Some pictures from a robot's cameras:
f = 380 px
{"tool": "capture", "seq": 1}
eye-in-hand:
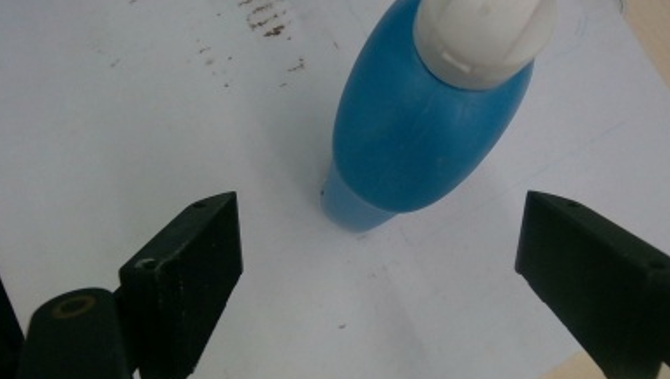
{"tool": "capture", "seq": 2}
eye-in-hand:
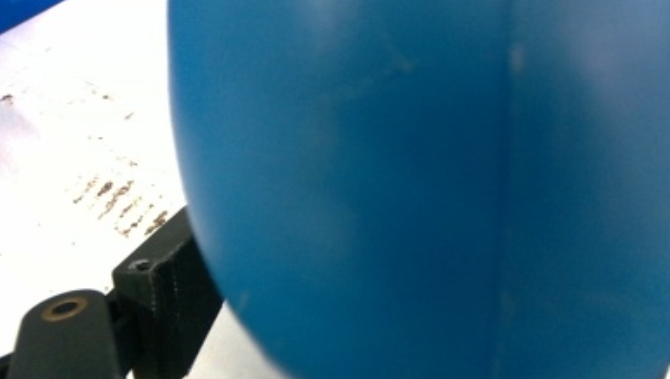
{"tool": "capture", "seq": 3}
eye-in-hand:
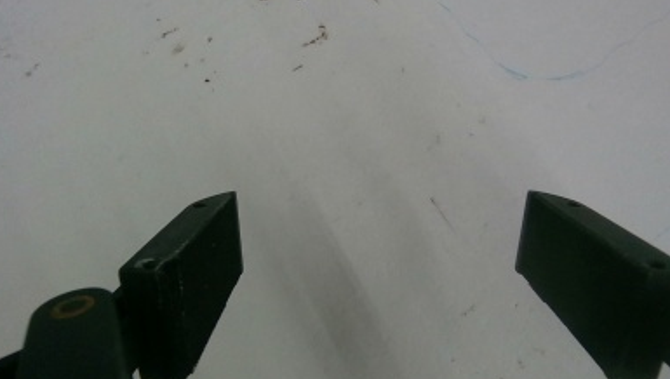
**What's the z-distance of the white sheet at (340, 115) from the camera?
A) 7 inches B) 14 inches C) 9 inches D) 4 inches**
A

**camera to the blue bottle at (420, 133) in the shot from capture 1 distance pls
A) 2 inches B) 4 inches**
B

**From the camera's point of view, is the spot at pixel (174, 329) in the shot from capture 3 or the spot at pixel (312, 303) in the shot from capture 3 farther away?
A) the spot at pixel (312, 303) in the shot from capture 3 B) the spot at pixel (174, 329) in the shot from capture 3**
A

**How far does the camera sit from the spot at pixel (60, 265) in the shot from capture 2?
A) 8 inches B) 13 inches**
A

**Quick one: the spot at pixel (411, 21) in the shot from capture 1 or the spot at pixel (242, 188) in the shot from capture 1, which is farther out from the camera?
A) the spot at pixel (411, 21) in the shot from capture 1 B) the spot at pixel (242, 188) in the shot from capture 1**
B

